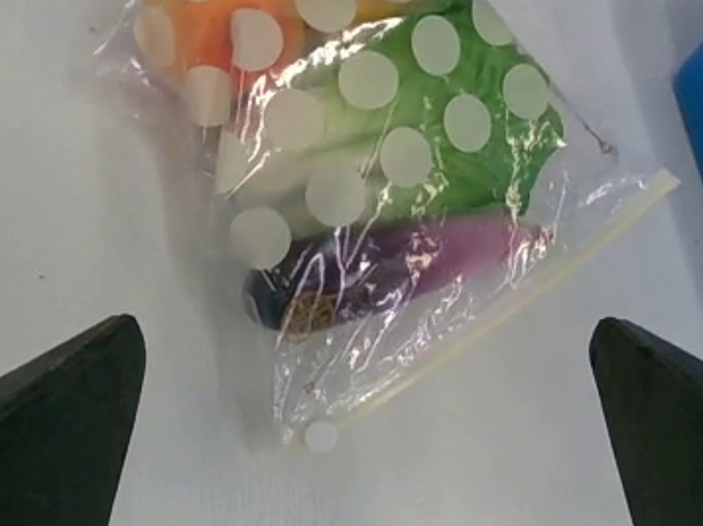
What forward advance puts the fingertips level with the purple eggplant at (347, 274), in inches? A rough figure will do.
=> Along the tool axis, the purple eggplant at (347, 274) sits beyond the tool tip by 6 in.
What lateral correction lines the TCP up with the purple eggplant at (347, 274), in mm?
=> With respect to the gripper tips, the lateral displacement of the purple eggplant at (347, 274) is 16 mm to the left.
